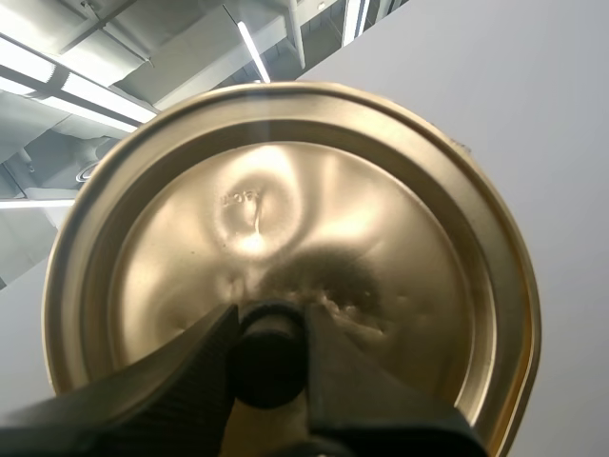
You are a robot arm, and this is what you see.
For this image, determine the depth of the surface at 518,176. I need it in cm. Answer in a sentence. The surface at 518,176 appears at a camera distance of 31.2 cm.
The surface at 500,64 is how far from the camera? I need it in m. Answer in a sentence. Relative to the camera, the surface at 500,64 sits at a depth of 0.308 m.
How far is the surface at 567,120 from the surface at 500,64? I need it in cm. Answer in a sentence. The actual distance between the surface at 567,120 and the surface at 500,64 is close to 7.3 cm.
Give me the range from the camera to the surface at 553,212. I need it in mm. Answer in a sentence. The camera sees the surface at 553,212 at a depth of 316 mm.
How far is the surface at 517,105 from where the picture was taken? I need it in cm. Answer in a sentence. The surface at 517,105 lies at roughly 30.7 cm from the camera.
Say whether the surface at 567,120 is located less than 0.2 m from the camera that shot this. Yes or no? no
